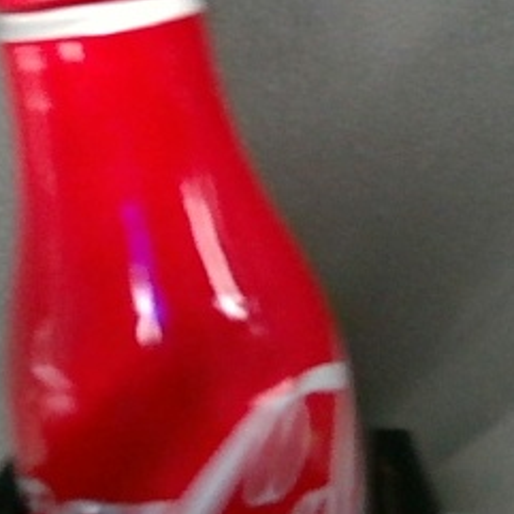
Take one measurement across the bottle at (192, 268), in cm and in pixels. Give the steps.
Real size ≈ 3.9 cm
Opposite edges: (15, 285), (301, 258)
Apparent size = √((301 − 15)² + (285 − 258)²) = 287 px
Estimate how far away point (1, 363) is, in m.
0.15
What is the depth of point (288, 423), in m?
0.11
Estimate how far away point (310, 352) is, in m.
0.11
